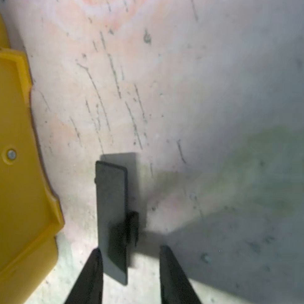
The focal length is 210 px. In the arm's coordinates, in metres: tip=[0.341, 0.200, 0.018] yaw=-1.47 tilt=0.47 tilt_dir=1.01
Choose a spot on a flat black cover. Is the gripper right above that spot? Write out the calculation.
Flat black cover: at (112, 202)
Going straight down, the gripper lands at: (128, 254)
Error right in the image: about -0.008 m
Error up in the image: about 0.022 m
Image right, in the arm's axes = (cos(yaw), sin(yaw)) = (cos(-1.47), sin(-1.47)) = (0.101, -0.995)
Image up, in the arm's axes = (-sin(yaw), cos(yaw)) = (0.995, 0.101)
Move = error right * image right + error up * image up = -0.008 * (0.101, -0.995) + 0.022 * (0.995, 0.101) = (0.021, 0.010) m
New position = tip + move = (0.341, 0.200) + (0.021, 0.010) = (0.362, 0.210) m
Length of the move = sqrt(0.021^2 + 0.010^2) = 0.023 m
Lined up (within 0.02 m)? 0.023 >= 0.02, so no
